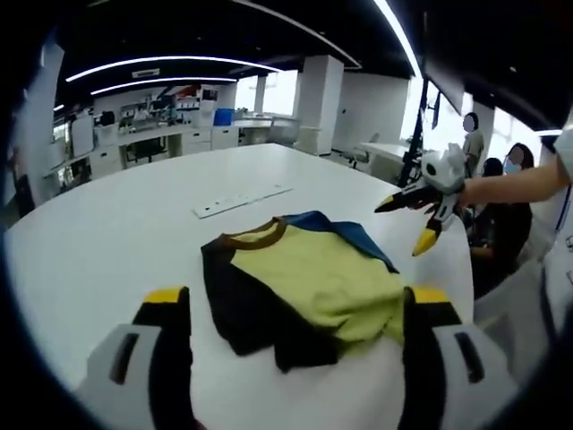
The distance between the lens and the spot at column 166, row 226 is 33.7 cm.
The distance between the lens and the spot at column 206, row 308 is 20.5 cm.
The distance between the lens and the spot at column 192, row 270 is 25.7 cm.
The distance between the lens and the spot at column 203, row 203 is 43.7 cm.
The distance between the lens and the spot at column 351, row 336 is 16.9 cm.
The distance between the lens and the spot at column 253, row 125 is 264.6 cm.
